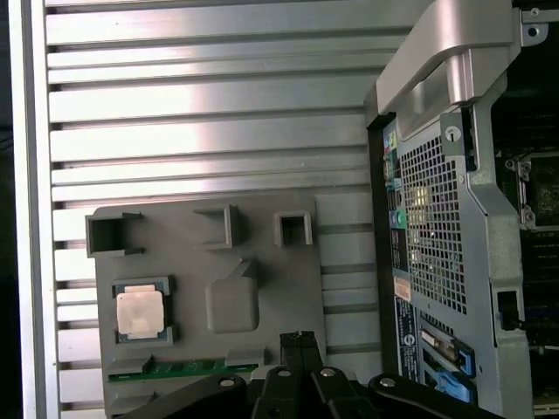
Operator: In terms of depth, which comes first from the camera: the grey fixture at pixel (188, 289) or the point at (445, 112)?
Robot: the point at (445, 112)
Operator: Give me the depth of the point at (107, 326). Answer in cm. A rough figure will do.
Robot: 33 centimeters
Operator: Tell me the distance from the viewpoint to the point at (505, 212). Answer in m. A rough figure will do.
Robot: 0.18 meters
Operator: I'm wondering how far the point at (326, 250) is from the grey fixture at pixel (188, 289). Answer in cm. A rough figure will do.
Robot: 14 centimeters
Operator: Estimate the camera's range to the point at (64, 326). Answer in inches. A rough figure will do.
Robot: 13 inches
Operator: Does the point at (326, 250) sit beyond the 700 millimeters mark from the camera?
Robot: no
